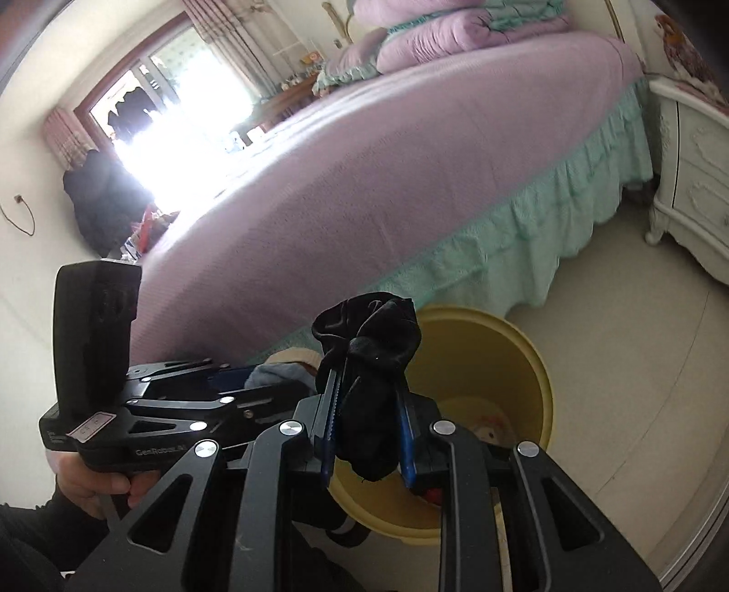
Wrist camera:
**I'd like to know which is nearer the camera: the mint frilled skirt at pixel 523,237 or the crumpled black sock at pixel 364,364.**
crumpled black sock

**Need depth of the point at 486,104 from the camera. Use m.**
0.242

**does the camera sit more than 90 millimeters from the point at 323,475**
no

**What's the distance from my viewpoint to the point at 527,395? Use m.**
0.299

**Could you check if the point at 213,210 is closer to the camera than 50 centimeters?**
yes

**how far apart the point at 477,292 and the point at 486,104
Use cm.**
27.0

